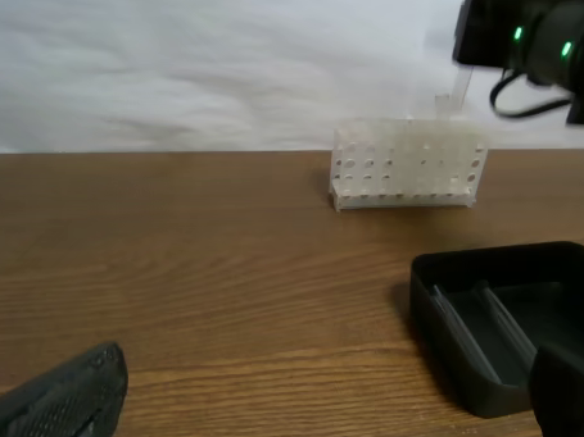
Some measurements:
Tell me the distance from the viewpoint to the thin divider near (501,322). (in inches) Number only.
13.3
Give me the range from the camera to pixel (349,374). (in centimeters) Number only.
29.8
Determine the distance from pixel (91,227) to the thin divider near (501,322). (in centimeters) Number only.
40.7
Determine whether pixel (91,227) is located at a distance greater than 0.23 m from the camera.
Yes
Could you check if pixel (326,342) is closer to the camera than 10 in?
No
